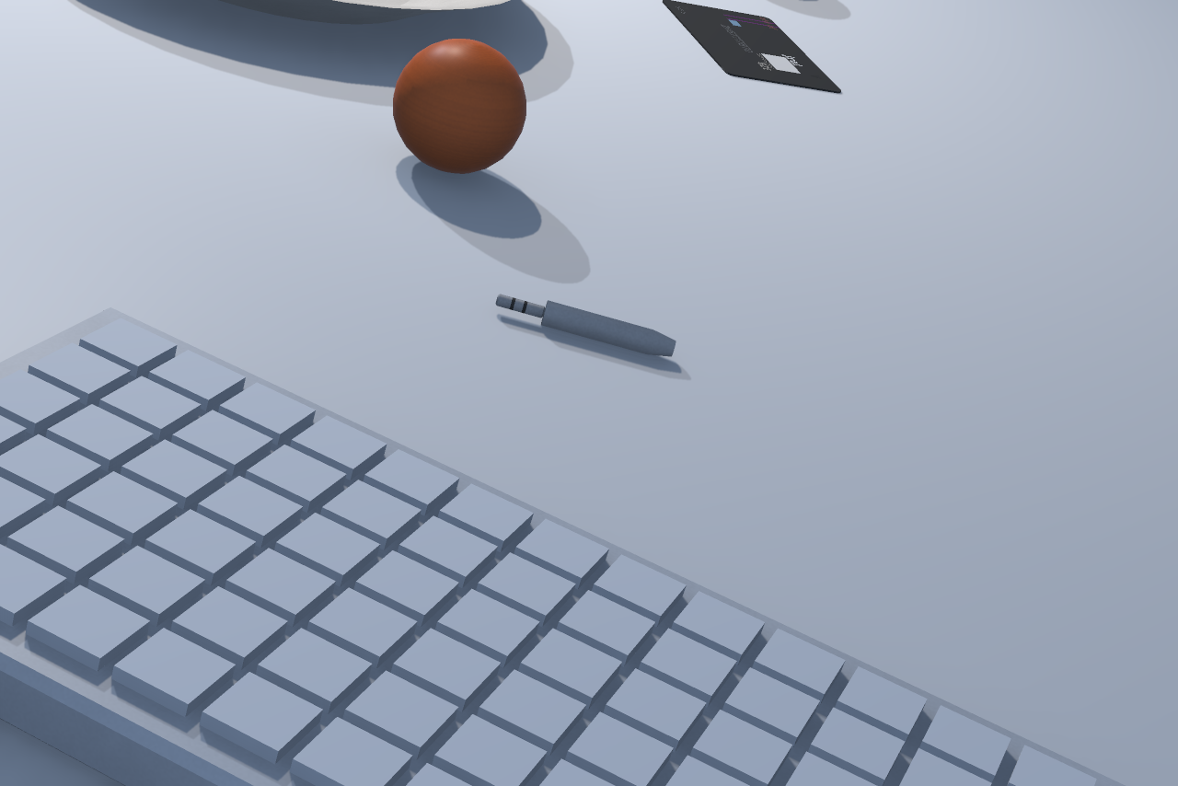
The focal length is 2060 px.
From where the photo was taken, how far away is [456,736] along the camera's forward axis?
38.2 cm

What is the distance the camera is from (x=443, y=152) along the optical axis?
0.647m

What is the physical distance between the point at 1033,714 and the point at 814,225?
0.906 ft

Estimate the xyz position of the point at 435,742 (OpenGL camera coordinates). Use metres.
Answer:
(-0.028, -0.065, -0.383)

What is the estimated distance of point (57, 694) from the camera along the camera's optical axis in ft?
1.207

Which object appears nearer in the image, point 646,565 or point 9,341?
point 646,565

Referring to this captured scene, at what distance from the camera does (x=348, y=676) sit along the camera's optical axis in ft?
1.275

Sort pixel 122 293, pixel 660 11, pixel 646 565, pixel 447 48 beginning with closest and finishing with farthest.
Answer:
pixel 646 565 → pixel 122 293 → pixel 447 48 → pixel 660 11

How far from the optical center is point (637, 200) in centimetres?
69.1

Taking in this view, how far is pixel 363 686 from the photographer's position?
1.287ft

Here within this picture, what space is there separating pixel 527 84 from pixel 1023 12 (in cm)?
40.9

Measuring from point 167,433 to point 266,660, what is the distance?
84 mm

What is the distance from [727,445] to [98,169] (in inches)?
7.89

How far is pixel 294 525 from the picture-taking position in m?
0.434

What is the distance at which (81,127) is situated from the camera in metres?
0.619

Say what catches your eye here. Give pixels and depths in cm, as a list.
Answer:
- ball [459, 106]: 63.9 cm

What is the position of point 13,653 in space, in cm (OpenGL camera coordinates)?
(-10.4, -4.7, -37.3)

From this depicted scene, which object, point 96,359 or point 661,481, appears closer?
point 96,359
